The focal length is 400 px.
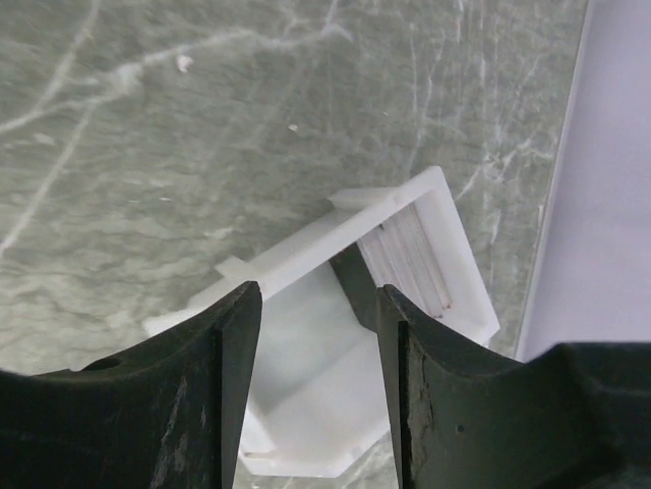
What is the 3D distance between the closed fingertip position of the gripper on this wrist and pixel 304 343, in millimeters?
150

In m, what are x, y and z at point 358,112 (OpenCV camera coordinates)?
(0.018, -0.093, 0.290)

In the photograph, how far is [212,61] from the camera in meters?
0.242

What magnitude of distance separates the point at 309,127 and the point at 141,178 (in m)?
0.112

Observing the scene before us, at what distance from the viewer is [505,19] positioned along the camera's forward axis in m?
0.343

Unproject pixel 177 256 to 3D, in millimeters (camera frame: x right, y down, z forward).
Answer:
(-96, 9, 245)

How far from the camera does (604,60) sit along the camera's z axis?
42.5 centimetres

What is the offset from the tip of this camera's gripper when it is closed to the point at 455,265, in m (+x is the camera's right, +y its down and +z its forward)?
(0.080, -0.002, 0.103)

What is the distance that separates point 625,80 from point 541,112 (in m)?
0.115

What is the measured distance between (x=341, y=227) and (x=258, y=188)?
8.2 centimetres

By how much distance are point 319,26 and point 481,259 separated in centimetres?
23.3

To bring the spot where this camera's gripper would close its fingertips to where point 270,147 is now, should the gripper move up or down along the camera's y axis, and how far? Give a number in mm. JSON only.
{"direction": "up", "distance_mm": 79}

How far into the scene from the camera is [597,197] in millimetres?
406

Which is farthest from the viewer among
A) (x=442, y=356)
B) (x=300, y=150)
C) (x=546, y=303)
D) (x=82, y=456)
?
(x=546, y=303)

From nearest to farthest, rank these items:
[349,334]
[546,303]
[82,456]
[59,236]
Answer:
[82,456], [59,236], [349,334], [546,303]

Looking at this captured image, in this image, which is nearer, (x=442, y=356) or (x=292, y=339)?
(x=442, y=356)

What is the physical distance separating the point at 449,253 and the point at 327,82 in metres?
0.143

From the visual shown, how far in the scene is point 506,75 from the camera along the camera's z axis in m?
0.350

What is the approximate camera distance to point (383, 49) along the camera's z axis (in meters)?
0.294

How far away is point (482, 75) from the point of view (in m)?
0.339

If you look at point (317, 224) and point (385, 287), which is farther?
point (317, 224)

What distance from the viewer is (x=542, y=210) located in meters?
0.390

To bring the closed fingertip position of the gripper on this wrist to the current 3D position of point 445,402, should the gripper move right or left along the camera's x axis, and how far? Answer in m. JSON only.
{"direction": "right", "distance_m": 0.020}

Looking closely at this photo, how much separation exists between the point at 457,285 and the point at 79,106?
246 millimetres

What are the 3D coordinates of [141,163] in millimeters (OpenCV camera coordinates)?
(-111, -45, 231)

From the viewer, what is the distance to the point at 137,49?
22.4cm

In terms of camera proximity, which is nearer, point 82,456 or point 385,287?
point 82,456
